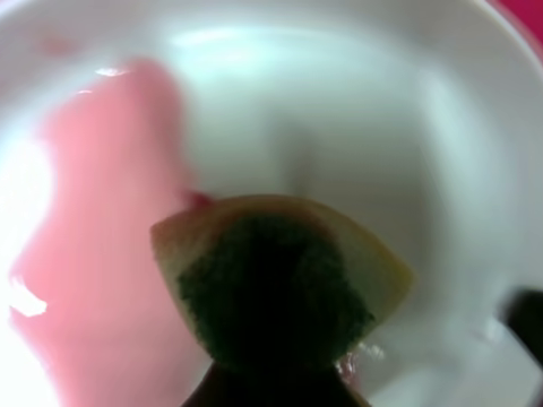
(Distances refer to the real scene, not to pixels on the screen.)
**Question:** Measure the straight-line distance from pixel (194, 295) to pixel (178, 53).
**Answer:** Around 2.0 inches, point to point.

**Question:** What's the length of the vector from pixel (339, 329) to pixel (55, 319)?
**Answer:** About 2.6 inches.

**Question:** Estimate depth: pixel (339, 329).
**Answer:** About 2.8 inches.

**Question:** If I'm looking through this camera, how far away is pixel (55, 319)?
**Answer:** It's 3.4 inches away.

